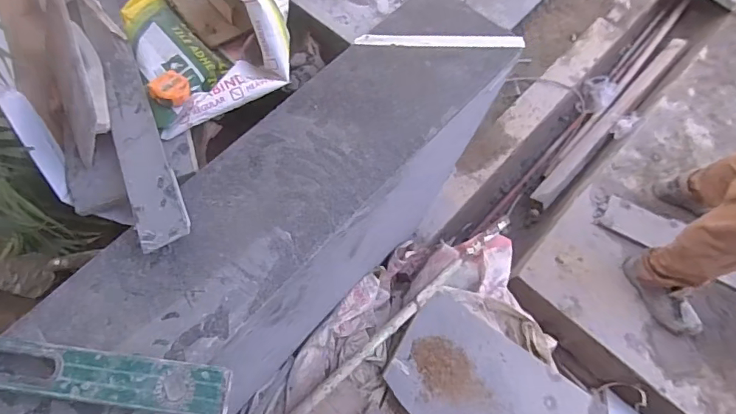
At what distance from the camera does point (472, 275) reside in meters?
1.59

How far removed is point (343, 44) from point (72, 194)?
21.26 inches

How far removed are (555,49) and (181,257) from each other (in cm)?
189.2

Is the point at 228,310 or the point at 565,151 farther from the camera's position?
the point at 565,151

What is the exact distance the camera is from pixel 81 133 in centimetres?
68.8

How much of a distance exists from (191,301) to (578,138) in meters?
1.96

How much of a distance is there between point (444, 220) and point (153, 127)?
120.8 cm

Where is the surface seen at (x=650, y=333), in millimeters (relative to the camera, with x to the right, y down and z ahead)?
(911, 412, 1764)

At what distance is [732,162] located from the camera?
1.62 metres

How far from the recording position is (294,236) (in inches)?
27.35

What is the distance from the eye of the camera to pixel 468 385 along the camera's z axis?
4.633ft

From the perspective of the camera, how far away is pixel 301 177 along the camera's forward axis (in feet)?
2.39

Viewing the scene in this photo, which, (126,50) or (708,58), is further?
(708,58)

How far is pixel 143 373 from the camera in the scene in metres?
0.56

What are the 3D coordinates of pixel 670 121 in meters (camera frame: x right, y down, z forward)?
(1.157, -0.343, 2.054)

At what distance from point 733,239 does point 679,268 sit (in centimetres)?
20.2

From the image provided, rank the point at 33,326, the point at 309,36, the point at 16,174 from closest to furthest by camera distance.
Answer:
the point at 33,326
the point at 16,174
the point at 309,36

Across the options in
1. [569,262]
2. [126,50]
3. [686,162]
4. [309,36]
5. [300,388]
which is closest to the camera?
[126,50]

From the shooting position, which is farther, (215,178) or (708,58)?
(708,58)

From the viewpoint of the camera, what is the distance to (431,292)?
4.801 ft

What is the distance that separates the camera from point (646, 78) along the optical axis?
87.64 inches

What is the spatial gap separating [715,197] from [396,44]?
53.59 inches

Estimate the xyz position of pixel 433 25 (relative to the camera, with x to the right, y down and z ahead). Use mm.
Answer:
(113, -331, 879)
